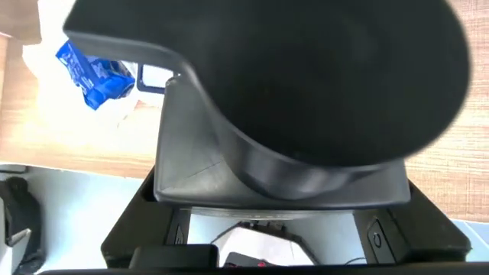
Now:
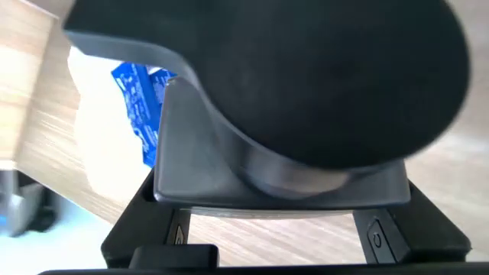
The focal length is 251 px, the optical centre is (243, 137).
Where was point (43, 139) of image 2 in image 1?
[15, 130]
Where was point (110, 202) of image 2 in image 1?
[76, 156]
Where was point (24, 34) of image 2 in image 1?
out of view
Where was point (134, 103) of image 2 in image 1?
[75, 71]
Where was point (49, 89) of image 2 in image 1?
[14, 92]
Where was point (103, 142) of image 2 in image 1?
[60, 108]
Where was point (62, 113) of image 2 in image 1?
[28, 106]
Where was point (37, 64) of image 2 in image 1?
[0, 75]
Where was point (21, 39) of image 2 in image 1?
out of view
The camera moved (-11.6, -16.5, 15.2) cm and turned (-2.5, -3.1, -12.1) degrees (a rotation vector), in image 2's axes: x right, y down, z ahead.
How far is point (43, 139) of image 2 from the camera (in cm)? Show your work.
Same point in image 1: (15, 130)
Lens distortion: small
With the camera's turn undone = (15, 130) rotated by (2.5, 3.1, 12.1) degrees = (45, 75)
Parallax in y = 75 − 139 = -64 px
Pixels from centre = 75 − 137 = -62 px
Depth = (focal length × move down − pixels from centre × move ahead) ÷ parallax = (251 × (-16.5) − (-62) × 15.2) ÷ (-64) = (-4141.5 − (-942.4)) ÷ (-64) = -3199.1 ÷ (-64) = 50.0 cm
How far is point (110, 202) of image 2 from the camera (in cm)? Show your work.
Same point in image 1: (76, 156)
Lens distortion: small
With the camera's turn undone = (76, 156) rotated by (2.5, 3.1, 12.1) degrees = (96, 112)
Parallax in y = 112 − 202 = -90 px
Pixels from centre = 112 − 137 = -25 px
Depth = (focal length × move down − pixels from centre × move ahead) ÷ parallax = (251 × (-16.5) − (-25) × 15.2) ÷ (-90) = (-4141.5 − (-380)) ÷ (-90) = -3761.5 ÷ (-90) = 41.8 cm
